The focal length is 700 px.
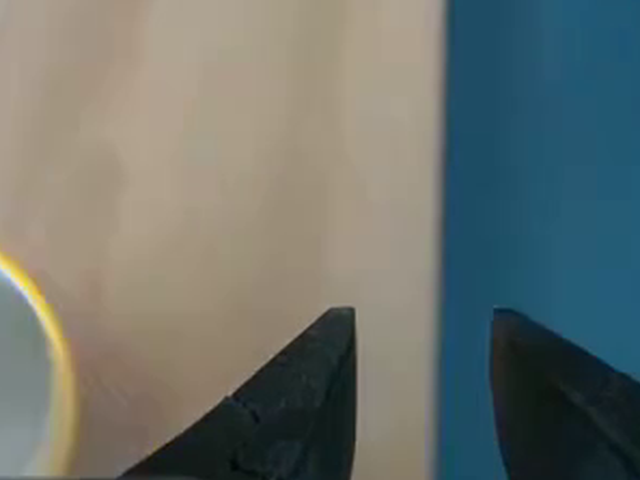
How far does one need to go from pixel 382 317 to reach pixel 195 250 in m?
0.07

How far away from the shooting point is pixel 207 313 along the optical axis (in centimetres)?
25.8

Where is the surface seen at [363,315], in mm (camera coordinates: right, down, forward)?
(16, 28, 258)

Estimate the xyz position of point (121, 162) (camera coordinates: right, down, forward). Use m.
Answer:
(-0.075, -0.030, 0.270)

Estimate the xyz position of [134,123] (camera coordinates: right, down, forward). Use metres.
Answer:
(-0.071, -0.045, 0.273)

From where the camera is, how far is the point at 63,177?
0.27 meters

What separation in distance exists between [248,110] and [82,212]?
0.07 metres

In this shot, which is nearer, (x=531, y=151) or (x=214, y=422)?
(x=214, y=422)

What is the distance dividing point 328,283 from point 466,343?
0.08m

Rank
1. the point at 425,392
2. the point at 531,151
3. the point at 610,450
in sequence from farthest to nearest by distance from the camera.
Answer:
the point at 531,151, the point at 425,392, the point at 610,450

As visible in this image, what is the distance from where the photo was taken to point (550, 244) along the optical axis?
31.1cm

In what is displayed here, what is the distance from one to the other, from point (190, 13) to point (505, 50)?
0.496ft

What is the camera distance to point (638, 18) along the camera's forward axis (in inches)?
13.26

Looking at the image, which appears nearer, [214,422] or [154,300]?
[214,422]

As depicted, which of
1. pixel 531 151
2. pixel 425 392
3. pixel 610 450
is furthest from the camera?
pixel 531 151

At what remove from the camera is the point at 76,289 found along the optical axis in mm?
260

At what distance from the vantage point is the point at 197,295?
0.26 metres

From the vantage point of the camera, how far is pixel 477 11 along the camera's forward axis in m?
0.34

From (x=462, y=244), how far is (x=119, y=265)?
14.6 centimetres

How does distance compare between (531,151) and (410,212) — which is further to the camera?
(531,151)

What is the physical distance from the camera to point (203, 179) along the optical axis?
0.881 feet

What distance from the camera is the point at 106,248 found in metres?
0.26

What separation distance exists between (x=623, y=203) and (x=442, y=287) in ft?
0.31
